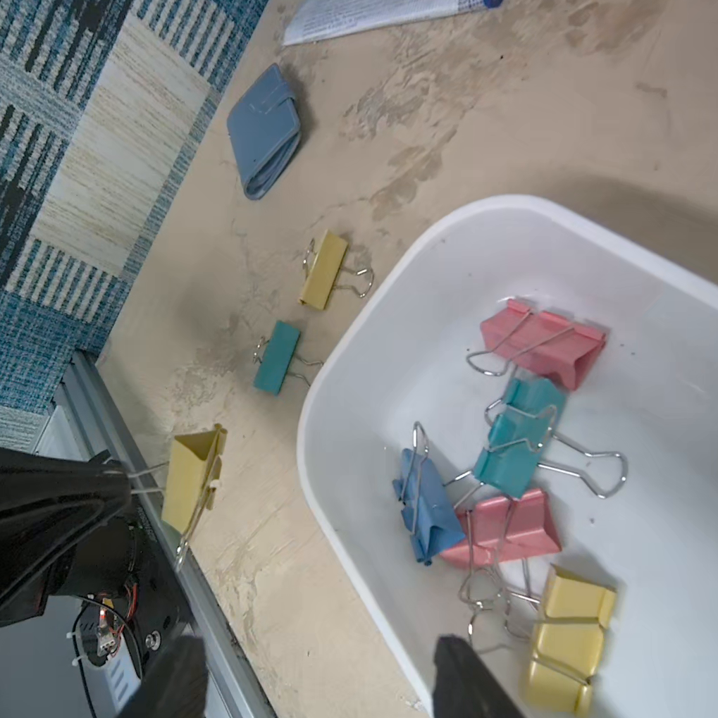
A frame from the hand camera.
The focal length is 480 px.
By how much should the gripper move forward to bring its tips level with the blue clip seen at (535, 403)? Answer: around 13.8cm
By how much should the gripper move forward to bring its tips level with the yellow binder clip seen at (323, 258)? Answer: around 29.2cm
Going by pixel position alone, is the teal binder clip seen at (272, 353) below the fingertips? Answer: no
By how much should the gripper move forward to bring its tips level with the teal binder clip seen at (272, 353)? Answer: around 27.4cm
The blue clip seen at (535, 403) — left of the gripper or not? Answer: no
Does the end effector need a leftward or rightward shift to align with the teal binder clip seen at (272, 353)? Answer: left
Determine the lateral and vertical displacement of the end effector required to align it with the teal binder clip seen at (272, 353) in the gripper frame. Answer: left: 3.7cm, down: 4.6cm
